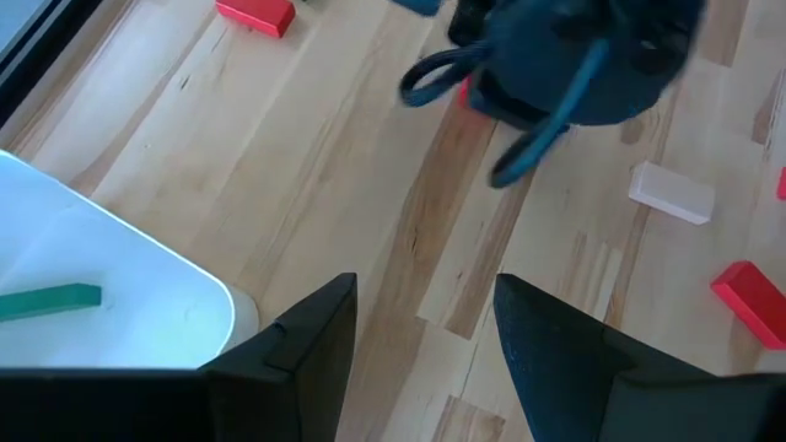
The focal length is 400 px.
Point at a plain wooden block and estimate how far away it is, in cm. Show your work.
Location: (665, 189)
Edges: (632, 178), (713, 209)
Size in the image = √((713 − 632)² + (209 − 178)²) = 87 px
Physical size ≈ 6.5 cm
Distance from the camera = focal length × physical size / size in the image = 400 × 6.5 / 87 = 29.9 cm
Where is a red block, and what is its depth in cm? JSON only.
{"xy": [743, 287], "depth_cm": 29.6}
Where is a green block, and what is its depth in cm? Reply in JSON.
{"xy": [37, 302], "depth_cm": 26.4}
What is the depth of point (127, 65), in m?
0.335
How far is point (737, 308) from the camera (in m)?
0.301
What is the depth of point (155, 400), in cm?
3.5
